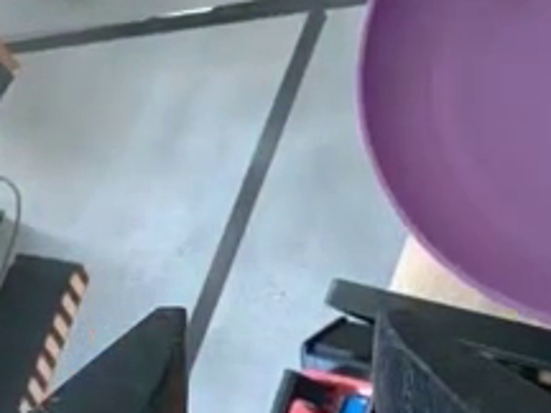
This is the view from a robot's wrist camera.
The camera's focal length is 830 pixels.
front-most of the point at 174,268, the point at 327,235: The point at 327,235.
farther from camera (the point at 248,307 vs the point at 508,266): The point at 248,307.
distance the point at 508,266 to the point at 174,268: 1.9 m.
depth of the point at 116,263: 2.4 m.
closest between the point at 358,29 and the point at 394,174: The point at 394,174.
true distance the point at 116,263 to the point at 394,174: 2.2 m.
